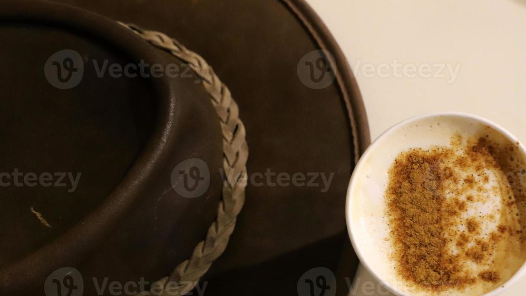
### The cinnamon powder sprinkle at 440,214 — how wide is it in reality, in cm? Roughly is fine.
6

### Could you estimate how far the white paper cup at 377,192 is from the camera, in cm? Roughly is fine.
32

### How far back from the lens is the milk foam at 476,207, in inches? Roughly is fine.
13

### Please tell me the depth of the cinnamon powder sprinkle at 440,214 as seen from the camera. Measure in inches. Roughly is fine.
13

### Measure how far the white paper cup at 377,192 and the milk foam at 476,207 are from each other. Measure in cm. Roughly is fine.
4

